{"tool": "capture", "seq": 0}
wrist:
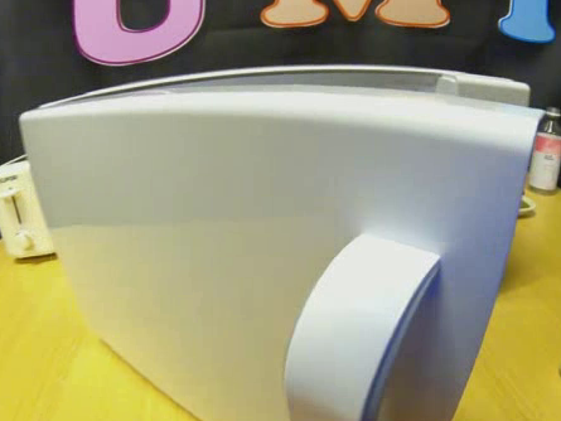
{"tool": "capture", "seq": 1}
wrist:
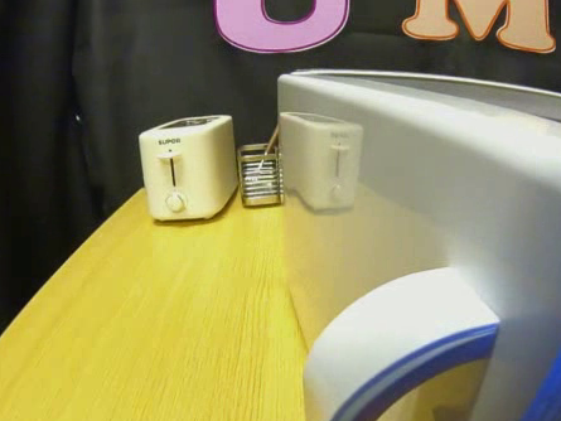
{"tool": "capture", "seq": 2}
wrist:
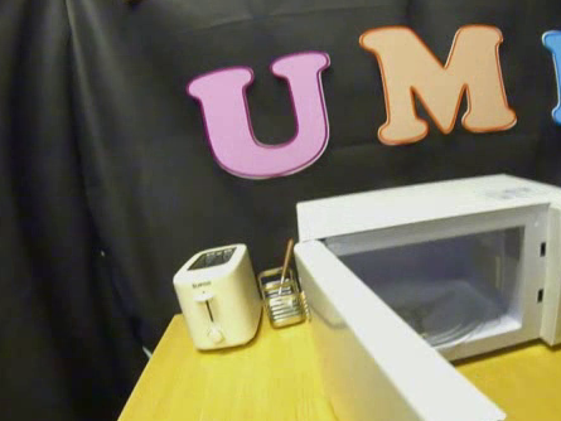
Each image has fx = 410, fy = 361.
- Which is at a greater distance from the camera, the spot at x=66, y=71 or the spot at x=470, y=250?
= spot at x=66, y=71
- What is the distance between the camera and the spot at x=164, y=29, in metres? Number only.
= 0.846
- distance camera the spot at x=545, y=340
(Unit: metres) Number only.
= 0.472
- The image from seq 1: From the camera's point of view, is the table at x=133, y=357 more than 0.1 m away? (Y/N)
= Y.
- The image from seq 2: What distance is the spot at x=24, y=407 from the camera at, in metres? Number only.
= 0.479
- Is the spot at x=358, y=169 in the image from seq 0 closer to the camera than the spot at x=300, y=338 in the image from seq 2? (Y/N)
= Y.
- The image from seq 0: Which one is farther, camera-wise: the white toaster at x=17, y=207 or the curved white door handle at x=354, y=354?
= white toaster
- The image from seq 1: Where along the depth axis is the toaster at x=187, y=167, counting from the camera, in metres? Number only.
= 0.594
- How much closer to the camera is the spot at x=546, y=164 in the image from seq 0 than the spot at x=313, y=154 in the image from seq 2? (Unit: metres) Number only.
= 0.271
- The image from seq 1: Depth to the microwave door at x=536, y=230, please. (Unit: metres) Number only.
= 0.066
